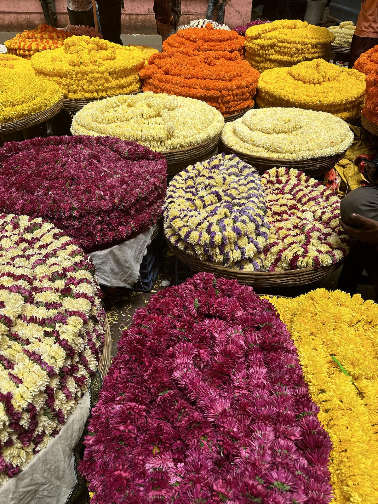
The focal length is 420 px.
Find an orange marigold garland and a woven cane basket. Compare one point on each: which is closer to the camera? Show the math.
Orange marigold garland: pixel (203, 79), depth ≈ 294.5 cm
Woven cane basket: pixel (258, 275), depth ≈ 186.6 cm
Compare the depths: 186.6 < 294.5
Closer to the camera: woven cane basket
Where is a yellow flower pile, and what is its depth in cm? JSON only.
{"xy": [151, 120], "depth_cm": 251.8}
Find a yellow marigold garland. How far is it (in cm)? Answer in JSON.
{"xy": [90, 67], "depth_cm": 288.0}
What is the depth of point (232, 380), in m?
1.35
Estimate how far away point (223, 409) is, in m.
1.28
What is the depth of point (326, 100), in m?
2.77
